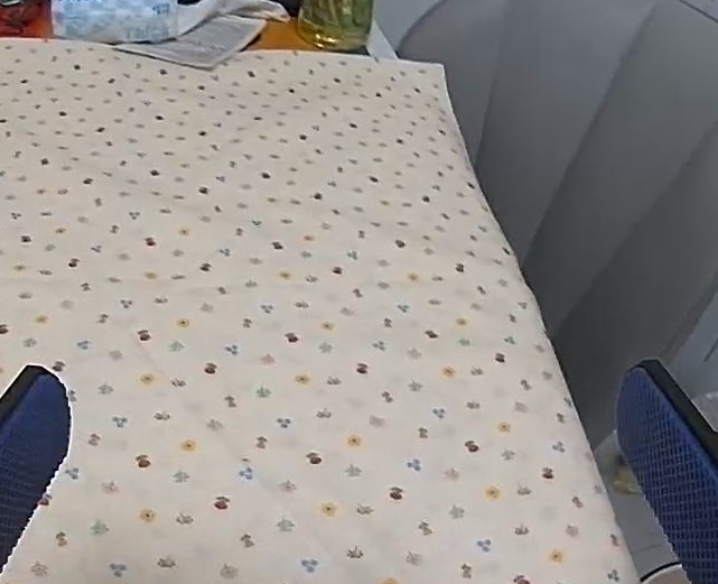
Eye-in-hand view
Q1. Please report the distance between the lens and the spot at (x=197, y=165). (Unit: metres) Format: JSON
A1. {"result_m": 0.535}

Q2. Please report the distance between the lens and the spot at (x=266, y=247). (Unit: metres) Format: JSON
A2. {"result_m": 0.478}

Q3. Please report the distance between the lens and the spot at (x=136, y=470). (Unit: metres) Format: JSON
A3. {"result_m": 0.333}

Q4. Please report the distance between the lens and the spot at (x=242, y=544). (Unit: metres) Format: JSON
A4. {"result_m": 0.314}

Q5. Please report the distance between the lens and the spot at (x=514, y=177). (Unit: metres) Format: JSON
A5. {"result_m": 0.811}

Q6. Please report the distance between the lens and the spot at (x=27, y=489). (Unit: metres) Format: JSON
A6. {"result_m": 0.097}

